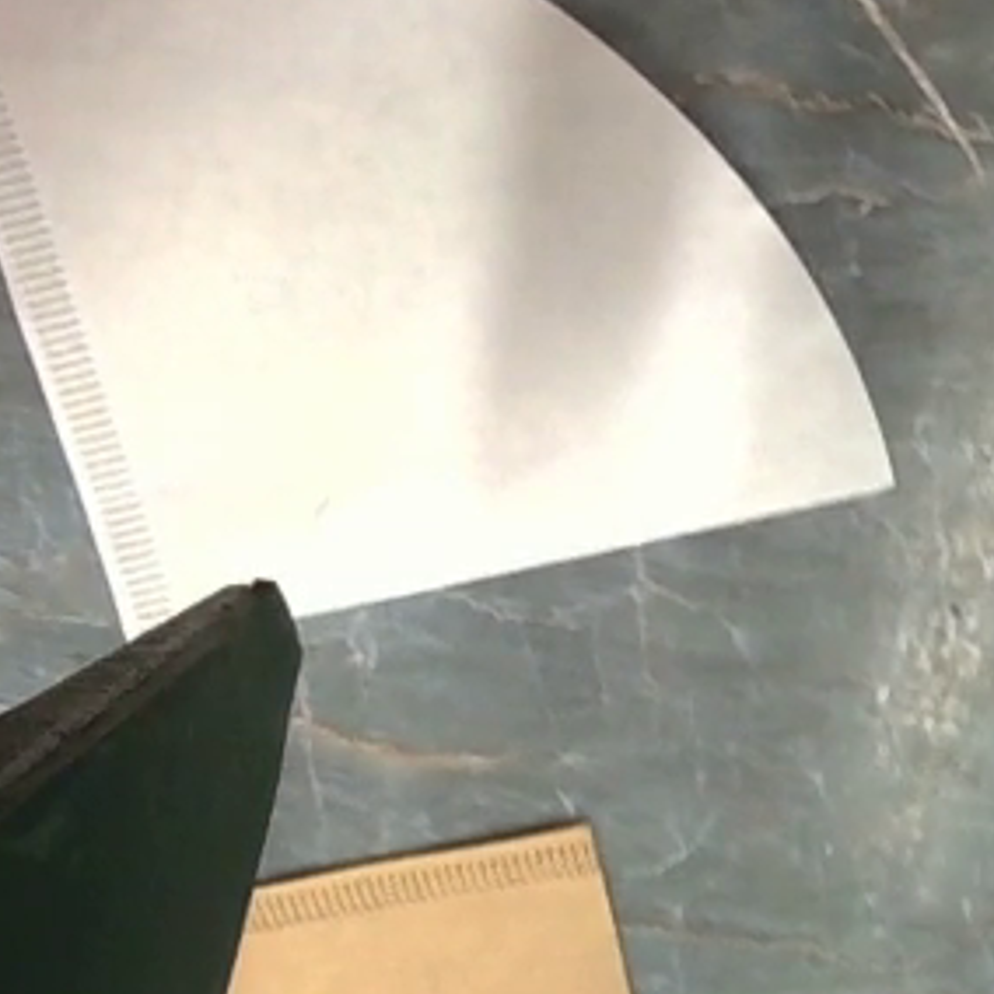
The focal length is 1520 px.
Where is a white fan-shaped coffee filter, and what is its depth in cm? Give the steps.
Pixel: (369, 257)
Endpoints: (11, 302), (651, 86)
Span in pixels = sqrt((651 - 11)^2 + (302 - 86)^2) = 675 px
Physical span ≈ 9.6 cm
Depth = focal length * physical span / span in pixels = 1520 * 9.6 / 675 = 21.6 cm
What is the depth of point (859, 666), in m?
0.235
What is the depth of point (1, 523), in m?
0.227
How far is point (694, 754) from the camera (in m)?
0.240
